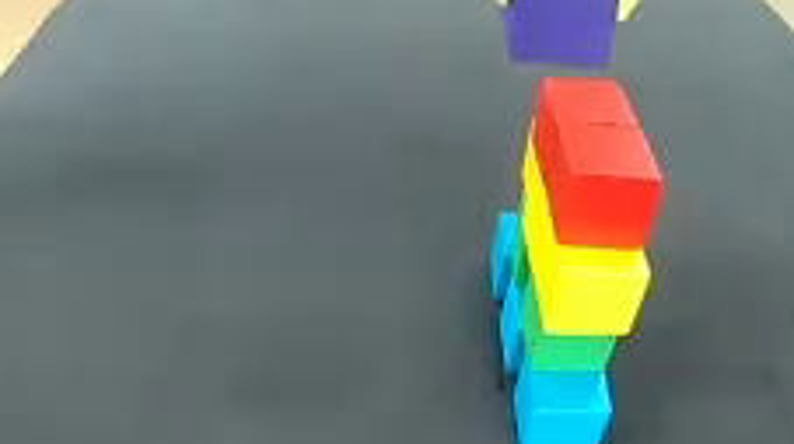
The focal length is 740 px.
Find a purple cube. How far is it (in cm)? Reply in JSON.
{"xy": [561, 19], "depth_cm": 20.6}
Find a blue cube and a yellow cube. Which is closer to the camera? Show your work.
Blue cube: pixel (561, 407), depth ≈ 26.9 cm
Yellow cube: pixel (585, 284), depth ≈ 23.8 cm
Depths: 23.8 < 26.9
Closer: yellow cube
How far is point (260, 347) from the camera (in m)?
0.308
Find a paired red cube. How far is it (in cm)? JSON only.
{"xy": [592, 152], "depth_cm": 23.3}
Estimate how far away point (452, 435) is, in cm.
28.8
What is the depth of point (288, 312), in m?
0.325
